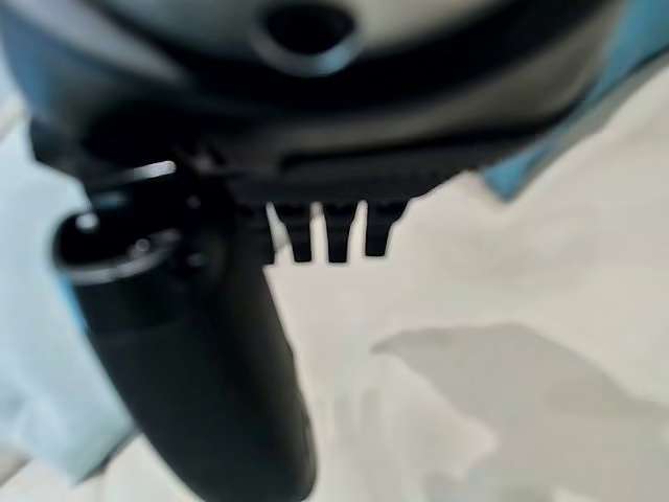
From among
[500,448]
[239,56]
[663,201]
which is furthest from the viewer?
[663,201]

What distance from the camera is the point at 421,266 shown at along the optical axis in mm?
315

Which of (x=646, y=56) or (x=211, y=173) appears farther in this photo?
(x=646, y=56)

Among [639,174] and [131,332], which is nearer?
[131,332]

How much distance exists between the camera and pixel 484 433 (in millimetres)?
211

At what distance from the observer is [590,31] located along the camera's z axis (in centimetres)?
4.8

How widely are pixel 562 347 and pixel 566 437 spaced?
5.6 centimetres

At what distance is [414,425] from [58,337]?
41.4cm

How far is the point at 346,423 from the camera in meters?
0.264

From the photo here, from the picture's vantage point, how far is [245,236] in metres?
0.080

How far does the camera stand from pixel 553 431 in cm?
19.4

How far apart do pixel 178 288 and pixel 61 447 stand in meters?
0.547

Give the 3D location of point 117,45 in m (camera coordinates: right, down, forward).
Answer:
(-0.031, -0.031, 0.045)

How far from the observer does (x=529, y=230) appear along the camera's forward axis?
27.7 centimetres

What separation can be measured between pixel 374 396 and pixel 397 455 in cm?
4.5

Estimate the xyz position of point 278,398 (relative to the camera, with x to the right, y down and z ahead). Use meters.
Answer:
(-0.017, 0.043, 0.098)

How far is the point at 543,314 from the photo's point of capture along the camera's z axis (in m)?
0.233

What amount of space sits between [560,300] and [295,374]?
0.218 metres

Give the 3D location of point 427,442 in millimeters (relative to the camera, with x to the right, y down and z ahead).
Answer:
(66, 129, 226)

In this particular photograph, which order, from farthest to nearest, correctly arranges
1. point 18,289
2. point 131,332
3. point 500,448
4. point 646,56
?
1. point 18,289
2. point 646,56
3. point 500,448
4. point 131,332

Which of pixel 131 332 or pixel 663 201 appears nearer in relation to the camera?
pixel 131 332

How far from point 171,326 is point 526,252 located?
0.921 ft

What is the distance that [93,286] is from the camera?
63 mm
